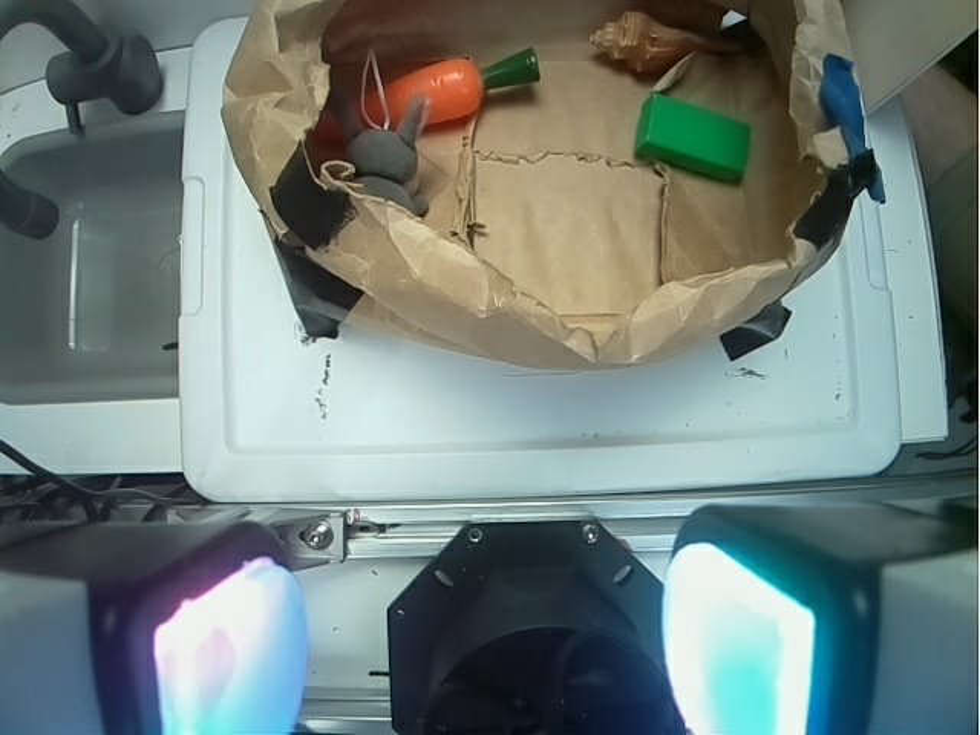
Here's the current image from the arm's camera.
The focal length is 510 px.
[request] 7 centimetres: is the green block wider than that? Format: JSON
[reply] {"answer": false}
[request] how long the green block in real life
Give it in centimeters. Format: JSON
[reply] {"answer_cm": 6.4}
